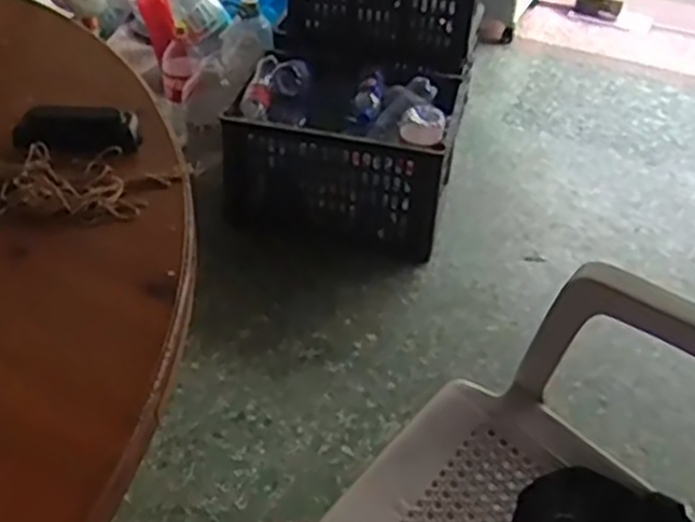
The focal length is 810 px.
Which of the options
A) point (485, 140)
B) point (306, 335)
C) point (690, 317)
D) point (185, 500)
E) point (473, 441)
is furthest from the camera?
point (485, 140)

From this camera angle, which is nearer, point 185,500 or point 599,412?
point 185,500

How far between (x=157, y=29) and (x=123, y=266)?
1.85m

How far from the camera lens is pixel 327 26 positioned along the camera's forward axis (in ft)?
6.11

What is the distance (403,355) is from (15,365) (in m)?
1.11

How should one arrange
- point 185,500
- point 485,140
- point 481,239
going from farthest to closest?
point 485,140 → point 481,239 → point 185,500

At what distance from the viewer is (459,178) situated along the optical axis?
2.02m

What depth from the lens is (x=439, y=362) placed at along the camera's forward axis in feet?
5.11

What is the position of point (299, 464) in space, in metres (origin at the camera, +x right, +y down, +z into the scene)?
(-0.084, 0.347, 1.384)

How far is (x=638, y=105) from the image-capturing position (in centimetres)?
232.1

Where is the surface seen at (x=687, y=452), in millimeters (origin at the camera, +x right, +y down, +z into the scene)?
(593, 333, 1451)

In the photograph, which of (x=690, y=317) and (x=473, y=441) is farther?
(x=473, y=441)

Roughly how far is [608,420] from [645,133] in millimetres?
1019

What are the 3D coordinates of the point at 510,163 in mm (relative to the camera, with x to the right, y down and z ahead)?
(415, -250, 2084)

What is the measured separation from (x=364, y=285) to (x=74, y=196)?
3.653 feet

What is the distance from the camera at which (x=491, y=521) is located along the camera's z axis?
870 millimetres

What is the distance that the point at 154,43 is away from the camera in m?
2.33

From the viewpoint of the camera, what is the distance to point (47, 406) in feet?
1.65

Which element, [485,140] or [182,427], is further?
[485,140]

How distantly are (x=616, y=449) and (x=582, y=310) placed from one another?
2.262 feet

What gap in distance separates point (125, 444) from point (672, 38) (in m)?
2.60

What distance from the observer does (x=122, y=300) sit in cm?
56.9

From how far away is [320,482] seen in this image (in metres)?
1.35
